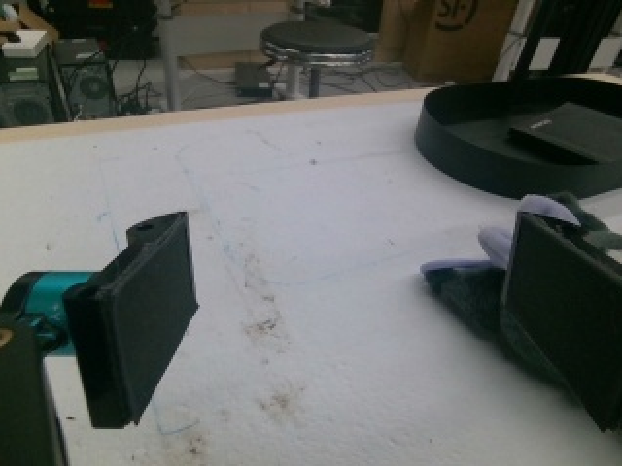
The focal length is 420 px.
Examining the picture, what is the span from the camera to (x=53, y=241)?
0.226m

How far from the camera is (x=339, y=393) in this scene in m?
0.169

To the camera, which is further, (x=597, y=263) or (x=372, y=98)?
(x=372, y=98)

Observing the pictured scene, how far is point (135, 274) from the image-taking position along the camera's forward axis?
0.075 meters

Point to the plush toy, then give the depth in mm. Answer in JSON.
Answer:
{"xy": [479, 282], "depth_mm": 193}

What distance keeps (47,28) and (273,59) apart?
1.409 m

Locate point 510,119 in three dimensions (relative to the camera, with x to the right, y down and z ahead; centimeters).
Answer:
(20.2, -11.5, 42.4)

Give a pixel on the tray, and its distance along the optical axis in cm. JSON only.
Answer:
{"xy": [486, 164], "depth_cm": 29.4}

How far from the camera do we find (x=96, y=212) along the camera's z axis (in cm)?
24.8

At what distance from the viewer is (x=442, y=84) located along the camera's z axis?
2556mm

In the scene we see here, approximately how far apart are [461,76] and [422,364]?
8.867 ft

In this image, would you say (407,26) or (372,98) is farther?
(407,26)

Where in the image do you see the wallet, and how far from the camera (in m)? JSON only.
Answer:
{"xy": [587, 131], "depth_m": 0.374}

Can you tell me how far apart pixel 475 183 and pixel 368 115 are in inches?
5.41

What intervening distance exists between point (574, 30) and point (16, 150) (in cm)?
243.3

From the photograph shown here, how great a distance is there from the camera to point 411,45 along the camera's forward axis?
258.6 centimetres

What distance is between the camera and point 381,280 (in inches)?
8.74

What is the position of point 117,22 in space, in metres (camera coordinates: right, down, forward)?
(-1.013, -1.106, 2.199)

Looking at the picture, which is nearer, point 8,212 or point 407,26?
point 8,212

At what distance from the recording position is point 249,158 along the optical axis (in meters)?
0.315
